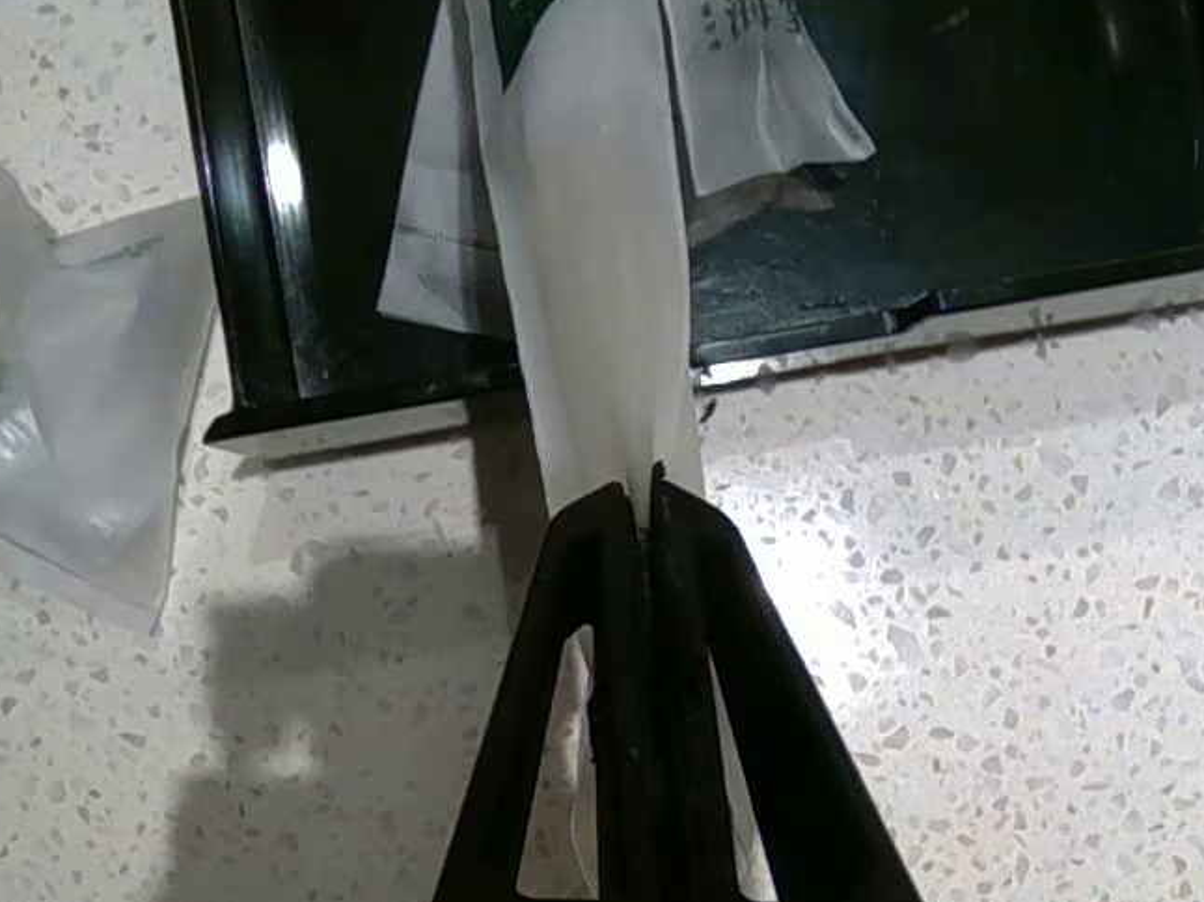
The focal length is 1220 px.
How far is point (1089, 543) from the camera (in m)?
0.255
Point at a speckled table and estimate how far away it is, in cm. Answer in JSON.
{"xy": [1115, 610], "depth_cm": 25.5}
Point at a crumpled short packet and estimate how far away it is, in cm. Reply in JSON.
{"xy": [62, 414], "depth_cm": 23.6}
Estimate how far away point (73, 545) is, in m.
0.246
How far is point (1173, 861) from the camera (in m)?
0.252
